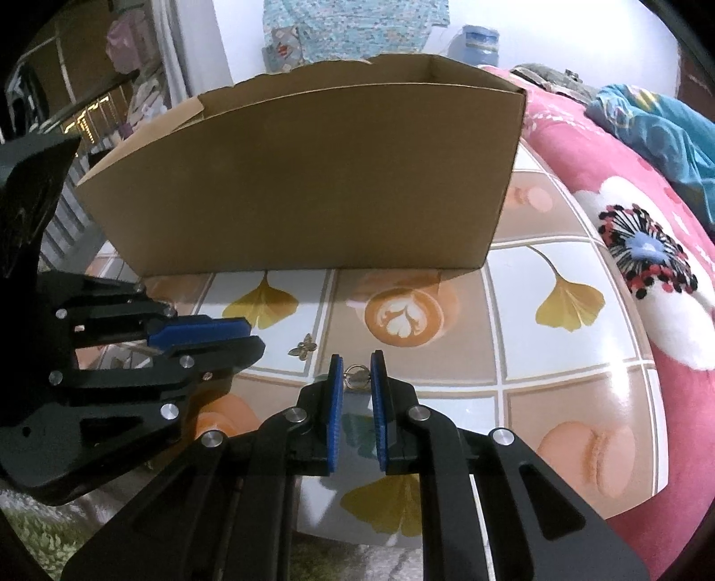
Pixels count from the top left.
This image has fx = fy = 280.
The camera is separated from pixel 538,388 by 11.1 cm.
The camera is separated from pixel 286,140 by 10.2 cm.
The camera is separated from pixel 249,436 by 7.2 cm.
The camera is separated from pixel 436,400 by 12.2 cm.
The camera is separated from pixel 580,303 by 12.4 cm.
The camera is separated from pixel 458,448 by 6.3 cm.
